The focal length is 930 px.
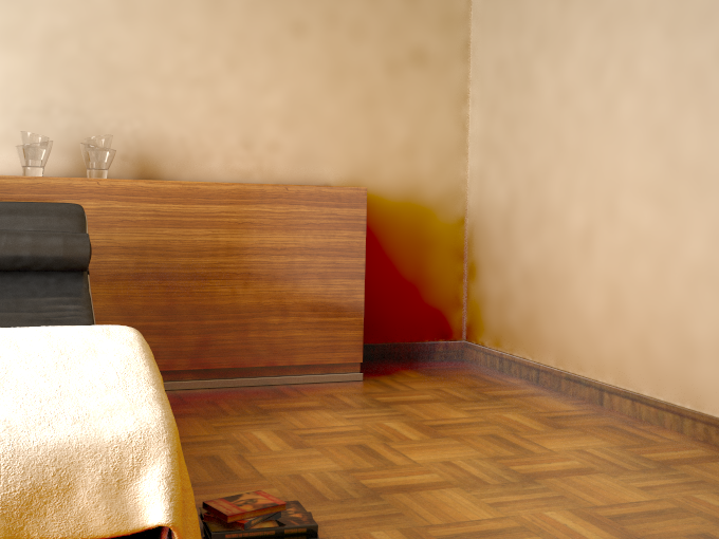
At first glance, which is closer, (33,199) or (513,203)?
(33,199)

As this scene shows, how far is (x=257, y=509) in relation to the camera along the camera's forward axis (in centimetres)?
238

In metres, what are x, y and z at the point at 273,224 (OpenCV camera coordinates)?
(-0.39, -0.20, 4.18)

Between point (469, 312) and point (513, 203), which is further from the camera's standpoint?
point (469, 312)

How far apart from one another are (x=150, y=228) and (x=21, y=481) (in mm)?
2238

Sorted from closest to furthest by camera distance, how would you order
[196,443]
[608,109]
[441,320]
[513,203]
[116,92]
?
[196,443] → [608,109] → [116,92] → [513,203] → [441,320]

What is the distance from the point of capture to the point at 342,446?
3.28m

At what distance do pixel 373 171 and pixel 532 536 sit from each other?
2.64m

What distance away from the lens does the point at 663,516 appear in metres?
2.69

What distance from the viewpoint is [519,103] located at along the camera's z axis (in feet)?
15.0

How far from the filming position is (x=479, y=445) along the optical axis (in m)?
3.36

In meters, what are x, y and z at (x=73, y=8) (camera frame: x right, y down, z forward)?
(-1.32, -1.20, 4.17)

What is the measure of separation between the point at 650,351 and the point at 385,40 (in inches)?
81.8

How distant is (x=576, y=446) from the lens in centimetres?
340

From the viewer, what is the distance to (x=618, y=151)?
3.93 metres

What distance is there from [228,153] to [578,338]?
6.05ft

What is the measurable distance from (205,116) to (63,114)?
2.19 ft

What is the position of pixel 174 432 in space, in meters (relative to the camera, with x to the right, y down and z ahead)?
(-0.39, 0.34, 2.00)

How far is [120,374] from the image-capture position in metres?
2.09

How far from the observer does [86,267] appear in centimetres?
316

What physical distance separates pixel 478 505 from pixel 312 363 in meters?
1.70

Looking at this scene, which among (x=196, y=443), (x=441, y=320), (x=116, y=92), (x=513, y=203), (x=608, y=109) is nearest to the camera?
(x=196, y=443)

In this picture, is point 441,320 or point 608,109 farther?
point 441,320
